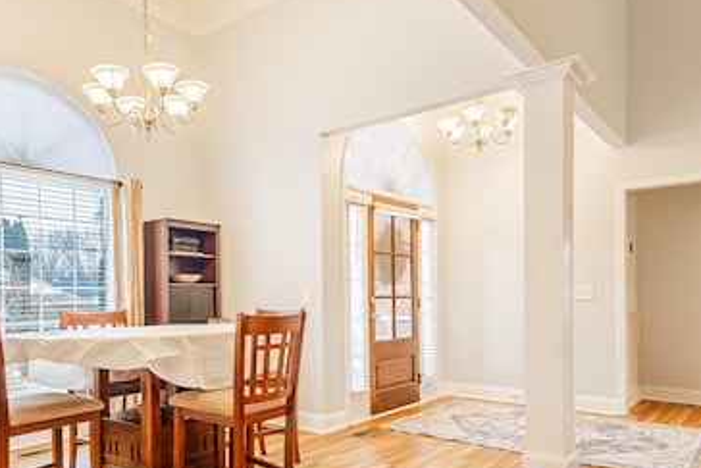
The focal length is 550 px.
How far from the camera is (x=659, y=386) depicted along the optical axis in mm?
5812

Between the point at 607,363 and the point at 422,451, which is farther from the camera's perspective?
the point at 607,363

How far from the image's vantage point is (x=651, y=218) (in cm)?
594

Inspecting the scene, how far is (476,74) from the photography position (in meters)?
3.96

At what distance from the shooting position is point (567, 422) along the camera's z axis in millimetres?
3248

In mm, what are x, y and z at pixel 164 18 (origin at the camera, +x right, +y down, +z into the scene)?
(-1766, -2003, 5232)

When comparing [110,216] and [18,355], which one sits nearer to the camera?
[18,355]

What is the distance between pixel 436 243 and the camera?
6.19 meters

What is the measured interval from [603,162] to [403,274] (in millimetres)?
2056

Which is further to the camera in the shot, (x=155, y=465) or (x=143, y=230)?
(x=143, y=230)

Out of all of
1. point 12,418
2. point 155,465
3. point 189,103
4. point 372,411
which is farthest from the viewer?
point 372,411

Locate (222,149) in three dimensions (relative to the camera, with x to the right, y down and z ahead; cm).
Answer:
(-126, -81, 533)

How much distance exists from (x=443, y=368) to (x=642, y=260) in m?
2.31

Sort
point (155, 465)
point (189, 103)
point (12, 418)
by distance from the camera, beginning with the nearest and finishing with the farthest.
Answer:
point (12, 418) → point (155, 465) → point (189, 103)

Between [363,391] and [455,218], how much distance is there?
7.81ft

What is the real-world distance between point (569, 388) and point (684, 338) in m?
3.20

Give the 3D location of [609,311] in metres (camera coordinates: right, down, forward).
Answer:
(2.29, 0.71, 5.10)

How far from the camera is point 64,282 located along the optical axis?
423 centimetres

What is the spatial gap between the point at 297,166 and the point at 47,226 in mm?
2099

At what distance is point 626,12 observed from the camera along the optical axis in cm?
532

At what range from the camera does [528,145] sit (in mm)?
3493

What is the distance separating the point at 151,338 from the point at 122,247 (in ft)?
8.03

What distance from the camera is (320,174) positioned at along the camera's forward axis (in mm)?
4618
